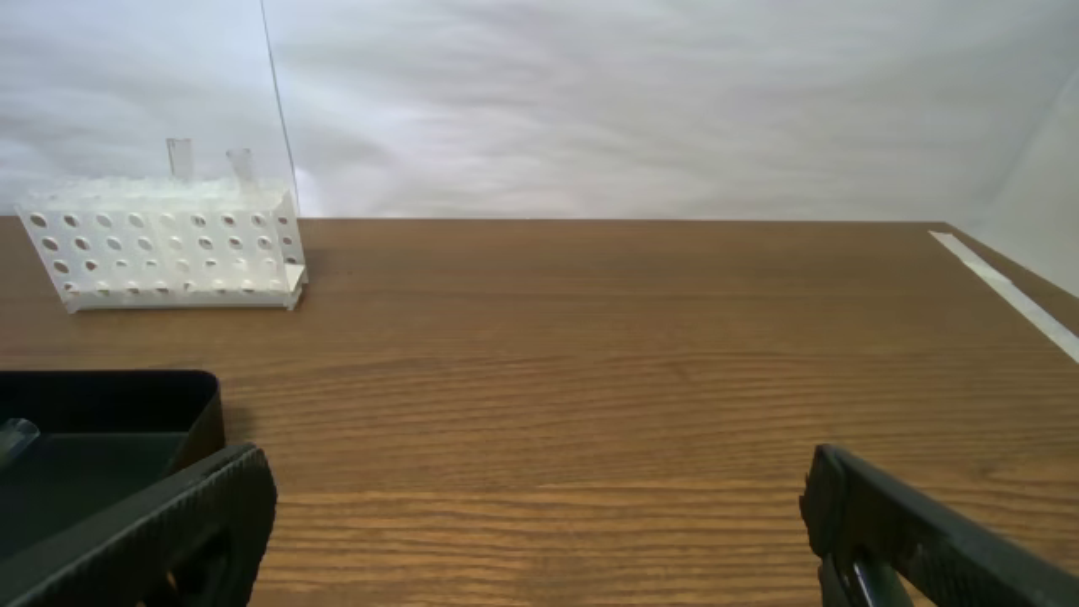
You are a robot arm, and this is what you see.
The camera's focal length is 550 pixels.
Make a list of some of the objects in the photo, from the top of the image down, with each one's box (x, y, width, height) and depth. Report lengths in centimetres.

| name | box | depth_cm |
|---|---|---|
| white perforated rack | [19, 179, 288, 133] | 41.3 |
| black plastic bin | [0, 371, 224, 190] | 32.2 |

